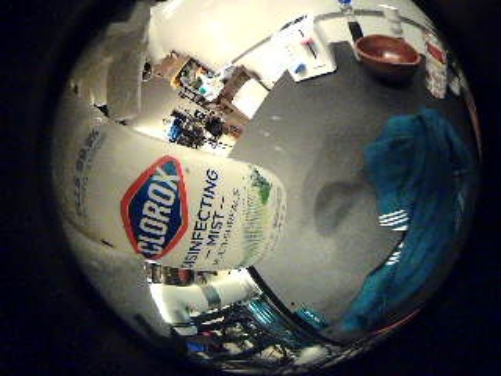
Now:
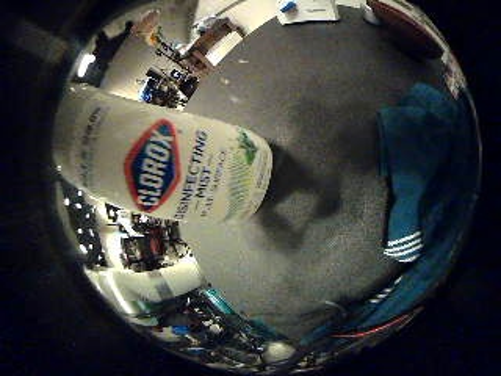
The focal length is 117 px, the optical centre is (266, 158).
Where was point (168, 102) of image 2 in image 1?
[195, 141]
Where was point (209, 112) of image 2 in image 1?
[258, 156]
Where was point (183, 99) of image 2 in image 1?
[211, 138]
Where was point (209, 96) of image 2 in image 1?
[254, 144]
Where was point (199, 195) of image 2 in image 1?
moved
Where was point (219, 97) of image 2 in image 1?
[265, 146]
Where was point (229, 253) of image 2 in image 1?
[286, 248]
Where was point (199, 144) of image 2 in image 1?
moved
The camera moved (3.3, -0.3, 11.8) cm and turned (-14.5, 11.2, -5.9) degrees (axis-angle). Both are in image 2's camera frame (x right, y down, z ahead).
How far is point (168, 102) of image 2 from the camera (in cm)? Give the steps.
Same point in image 1: (195, 141)
Lens distortion: too large to triangulate
Estimated depth ≈ 251.7 cm
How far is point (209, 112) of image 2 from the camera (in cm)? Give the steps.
Same point in image 1: (258, 156)
Lens distortion: too large to triangulate
Estimated depth ≈ 22.8 cm
